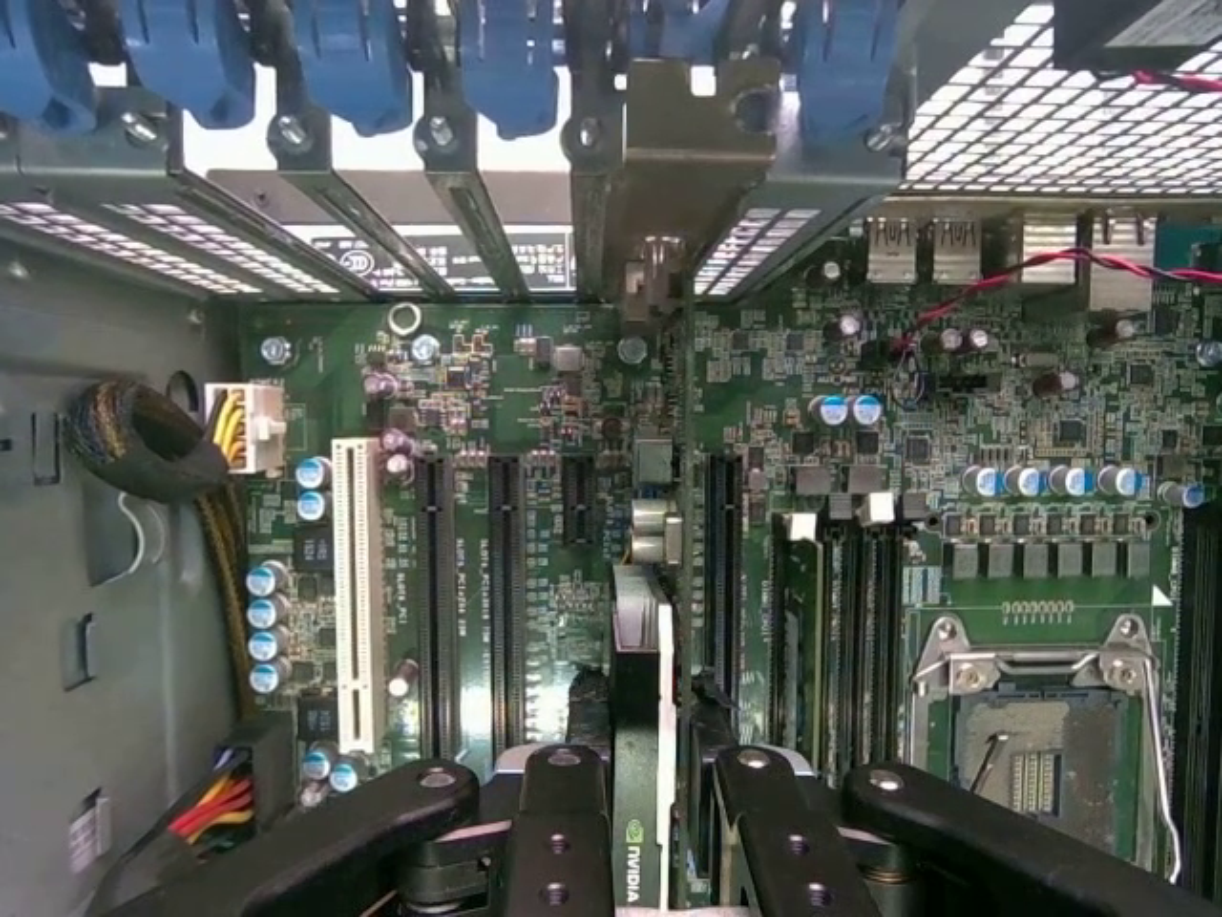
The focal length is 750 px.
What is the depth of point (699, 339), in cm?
21.4
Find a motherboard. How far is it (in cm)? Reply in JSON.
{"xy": [913, 545], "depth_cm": 21.9}
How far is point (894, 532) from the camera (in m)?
0.21
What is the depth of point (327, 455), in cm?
21.2
